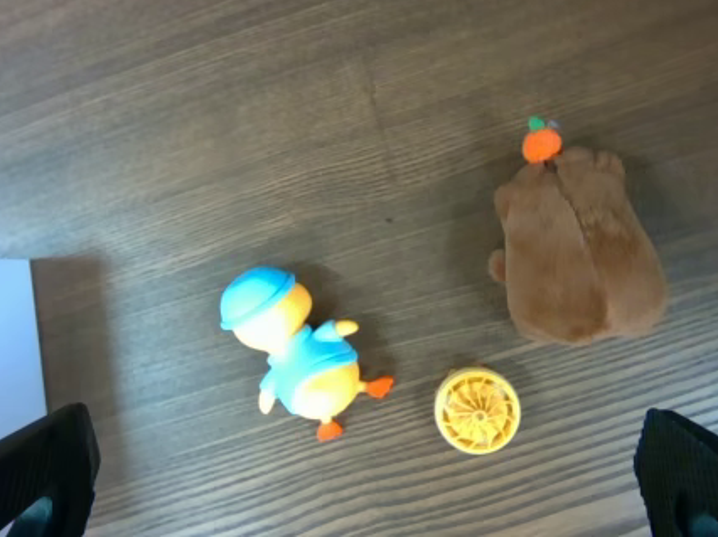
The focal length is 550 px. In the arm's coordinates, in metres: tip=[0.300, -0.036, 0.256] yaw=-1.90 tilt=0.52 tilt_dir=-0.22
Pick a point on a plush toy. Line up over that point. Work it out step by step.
Plush toy: at (575, 265)
Going straight down, the gripper lands at: (399, 320)
Offset right in the image ≈ 0.090 m
Offset up in the image ≈ 0.035 m
Image right, in the arm's axes = (cos(yaw), sin(yaw)) = (cos(-1.90), sin(-1.90)) = (-0.323, -0.946)
Image up, in the arm's axes = (-sin(yaw), cos(yaw)) = (0.946, -0.323)
Move = offset right × image right + offset up × image up = 0.090 × (-0.323, -0.946) + 0.035 × (0.946, -0.323) = (0.004, -0.096) m
Goal = tip + move = (0.300, -0.036) + (0.004, -0.096) = (0.304, -0.132) m
Length of the move = √(0.004² + (-0.096)²) = 0.096 m
Lined up to begin with (within 0.02 m)? 0.096 ≥ 0.02, so no
